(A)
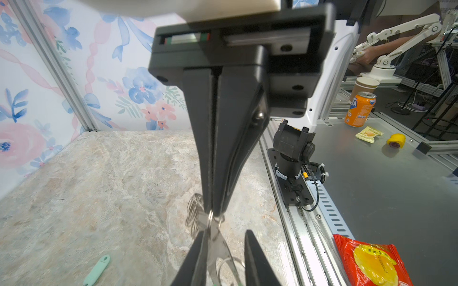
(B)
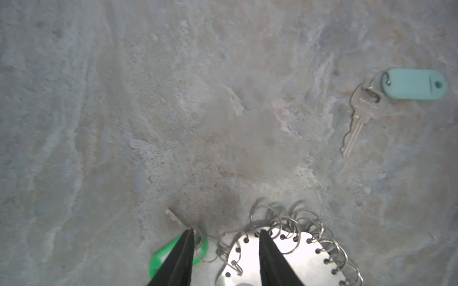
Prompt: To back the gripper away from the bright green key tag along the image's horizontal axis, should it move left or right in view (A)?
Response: Right

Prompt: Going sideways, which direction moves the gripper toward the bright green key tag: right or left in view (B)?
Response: Right

